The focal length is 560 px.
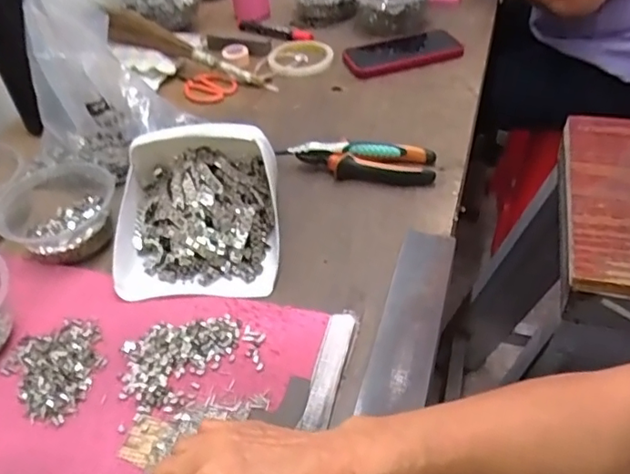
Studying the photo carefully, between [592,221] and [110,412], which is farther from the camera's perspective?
[592,221]

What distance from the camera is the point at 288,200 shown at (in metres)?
0.603

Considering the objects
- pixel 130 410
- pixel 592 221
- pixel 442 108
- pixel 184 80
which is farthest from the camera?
pixel 184 80

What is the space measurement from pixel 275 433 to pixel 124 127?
450 mm

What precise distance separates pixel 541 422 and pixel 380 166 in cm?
34.0

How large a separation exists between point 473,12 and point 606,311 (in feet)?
1.983

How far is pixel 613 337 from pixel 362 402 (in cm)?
31.9

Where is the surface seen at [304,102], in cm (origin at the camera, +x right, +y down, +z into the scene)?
(-1.4, -18.1, 76.2)

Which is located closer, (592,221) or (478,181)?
(592,221)

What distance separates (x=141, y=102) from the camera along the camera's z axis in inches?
26.73

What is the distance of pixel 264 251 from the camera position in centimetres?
53.9

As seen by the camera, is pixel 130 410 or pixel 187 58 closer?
pixel 130 410

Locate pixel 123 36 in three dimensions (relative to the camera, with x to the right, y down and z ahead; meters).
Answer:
(-0.284, -0.298, 0.837)

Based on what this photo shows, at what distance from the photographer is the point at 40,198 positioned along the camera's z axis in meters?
0.653

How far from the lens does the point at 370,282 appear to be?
0.516 metres

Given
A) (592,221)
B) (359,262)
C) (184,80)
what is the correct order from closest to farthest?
(359,262), (592,221), (184,80)

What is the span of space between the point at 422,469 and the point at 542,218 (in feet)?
1.948

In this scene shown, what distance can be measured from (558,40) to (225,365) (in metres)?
0.983

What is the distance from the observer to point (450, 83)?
0.751 meters

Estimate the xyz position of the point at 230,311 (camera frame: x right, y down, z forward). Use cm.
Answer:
(-7.3, 6.5, 49.2)

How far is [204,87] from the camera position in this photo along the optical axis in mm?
799

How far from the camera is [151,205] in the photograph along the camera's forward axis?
1.821 ft

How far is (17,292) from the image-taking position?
1.676 ft
